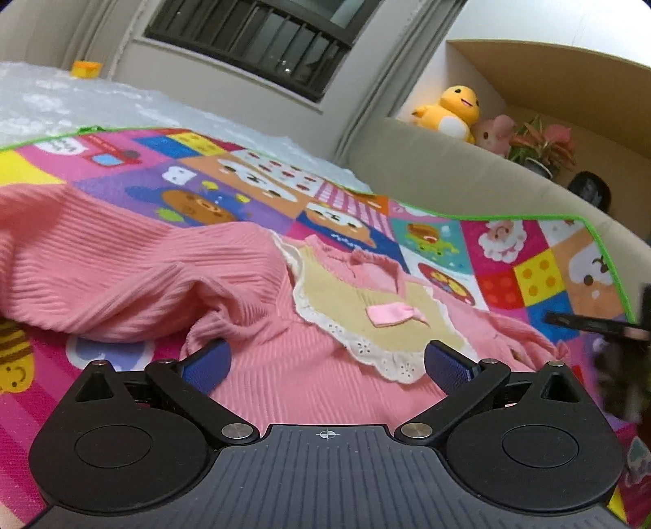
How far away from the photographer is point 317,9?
5.093ft

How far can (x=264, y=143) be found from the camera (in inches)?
33.67

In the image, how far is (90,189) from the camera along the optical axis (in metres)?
0.20

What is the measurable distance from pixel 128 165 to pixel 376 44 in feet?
6.85

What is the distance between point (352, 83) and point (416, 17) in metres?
0.74

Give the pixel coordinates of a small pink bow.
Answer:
(392, 314)

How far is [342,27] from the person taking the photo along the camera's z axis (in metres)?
1.66

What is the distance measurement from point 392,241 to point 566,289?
1.196 ft

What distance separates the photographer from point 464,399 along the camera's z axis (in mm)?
72

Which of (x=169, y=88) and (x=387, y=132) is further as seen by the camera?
(x=169, y=88)

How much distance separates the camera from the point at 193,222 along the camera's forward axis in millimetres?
254

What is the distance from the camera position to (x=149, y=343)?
0.13m

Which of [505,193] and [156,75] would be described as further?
[156,75]

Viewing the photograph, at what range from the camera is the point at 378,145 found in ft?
3.94

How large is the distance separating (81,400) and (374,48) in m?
2.31

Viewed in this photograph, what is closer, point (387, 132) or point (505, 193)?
point (505, 193)

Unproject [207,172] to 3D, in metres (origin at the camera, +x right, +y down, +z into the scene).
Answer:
(-0.165, -0.134, 0.386)

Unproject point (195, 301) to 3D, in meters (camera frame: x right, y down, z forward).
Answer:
(-0.062, 0.015, 0.135)

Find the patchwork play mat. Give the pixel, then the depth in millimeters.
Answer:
(439, 244), 680 millimeters
